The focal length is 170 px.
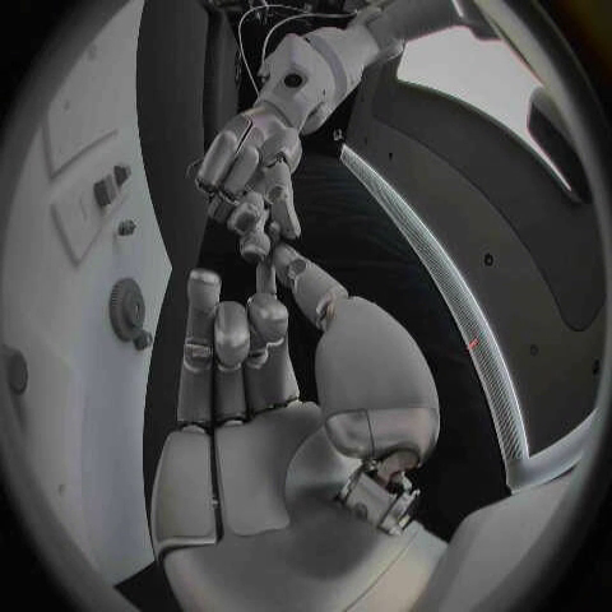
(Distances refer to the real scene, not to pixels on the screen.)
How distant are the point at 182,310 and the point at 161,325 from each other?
0.123m

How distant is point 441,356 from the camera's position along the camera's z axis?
0.908m

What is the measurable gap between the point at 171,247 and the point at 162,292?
0.089 m

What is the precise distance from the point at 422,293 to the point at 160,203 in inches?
60.24

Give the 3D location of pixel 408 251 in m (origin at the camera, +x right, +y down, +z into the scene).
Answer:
(1.006, -0.405, 1.415)

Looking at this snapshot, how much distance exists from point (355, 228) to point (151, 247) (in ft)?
4.798

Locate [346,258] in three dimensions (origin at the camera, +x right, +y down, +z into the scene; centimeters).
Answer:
(31.2, -26.9, 118.0)

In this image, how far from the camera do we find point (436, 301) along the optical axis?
1155 mm

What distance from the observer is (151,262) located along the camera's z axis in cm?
20.6

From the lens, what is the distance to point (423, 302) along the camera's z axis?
3.649 ft

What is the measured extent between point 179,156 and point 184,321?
314mm

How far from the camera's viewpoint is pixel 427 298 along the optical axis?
1148 millimetres

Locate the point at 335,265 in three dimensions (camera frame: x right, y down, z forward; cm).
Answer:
(22.5, -21.2, 112.3)

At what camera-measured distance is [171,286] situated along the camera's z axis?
29.3cm

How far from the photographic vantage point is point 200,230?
50.6cm

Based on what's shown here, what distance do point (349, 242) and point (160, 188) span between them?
1.257 metres

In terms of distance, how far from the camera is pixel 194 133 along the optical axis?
32.2 cm

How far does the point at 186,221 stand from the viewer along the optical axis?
1.209ft
